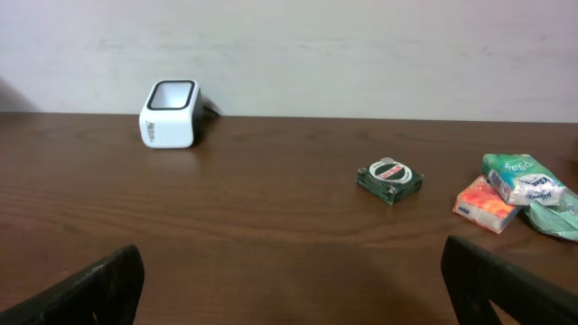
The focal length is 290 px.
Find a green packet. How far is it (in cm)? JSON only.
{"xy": [553, 219], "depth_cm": 31.6}
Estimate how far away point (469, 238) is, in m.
0.33
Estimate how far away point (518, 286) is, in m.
0.06
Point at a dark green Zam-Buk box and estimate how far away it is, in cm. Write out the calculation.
Pixel: (388, 179)
Opposite edges: (364, 167), (412, 192)
Size in the image = √((412 - 364)² + (192 - 167)²) = 54 px
True size ≈ 7.0 cm
Distance = focal length · true size / size in the image = 290 · 7.0 / 54 = 37.6 cm
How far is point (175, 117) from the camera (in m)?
0.48
